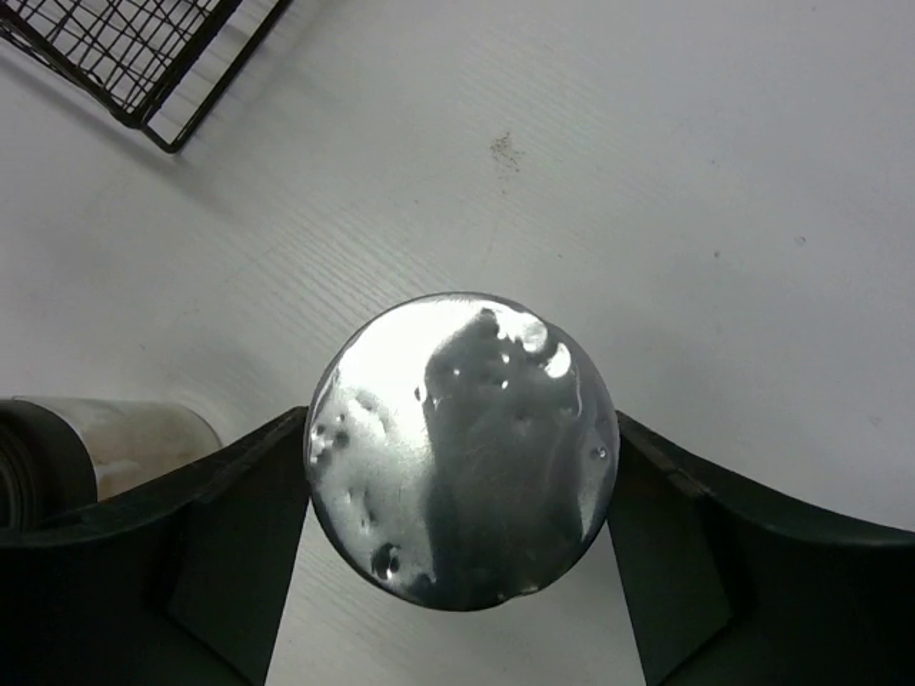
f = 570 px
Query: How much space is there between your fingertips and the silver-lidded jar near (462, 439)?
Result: Around 5.3 cm.
